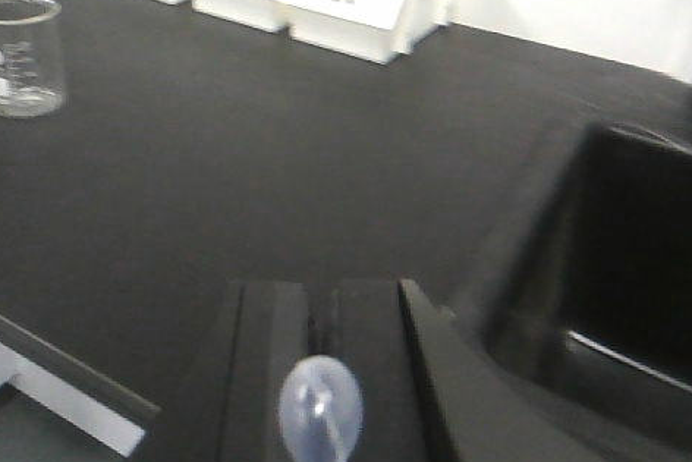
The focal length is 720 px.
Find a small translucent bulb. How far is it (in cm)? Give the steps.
Position in the image: (321, 417)
Opposite edges: (280, 427), (361, 427)
Size in the image = 361 − 280 = 81 px
Physical size ≈ 1.0 cm
Depth = focal length × physical size ÷ size in the image = 720 × 1.0 ÷ 81 = 8.9 cm
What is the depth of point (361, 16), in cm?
81.2
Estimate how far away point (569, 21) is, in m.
0.914
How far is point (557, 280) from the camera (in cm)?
69.9
